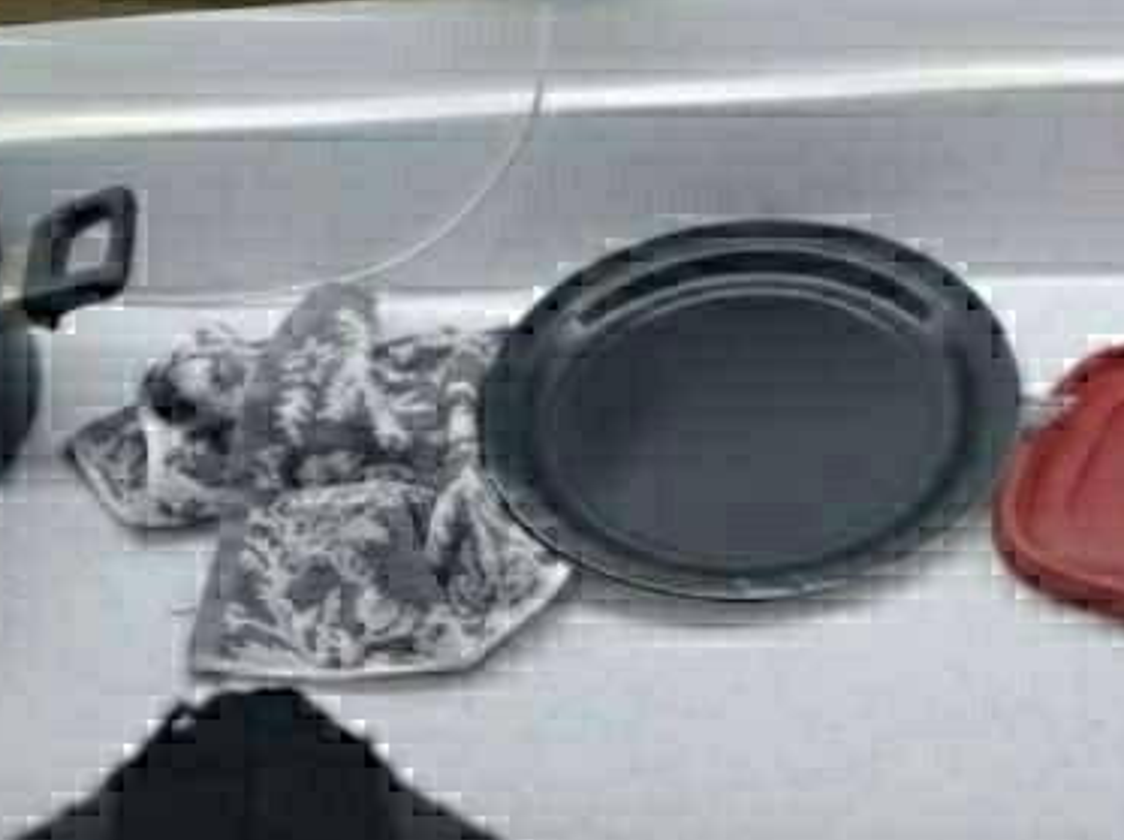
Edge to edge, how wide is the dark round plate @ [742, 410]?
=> approximately 21.7 centimetres
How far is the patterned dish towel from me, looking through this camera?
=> approximately 78.2 centimetres
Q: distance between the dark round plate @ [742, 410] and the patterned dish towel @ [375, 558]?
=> approximately 17.1 centimetres
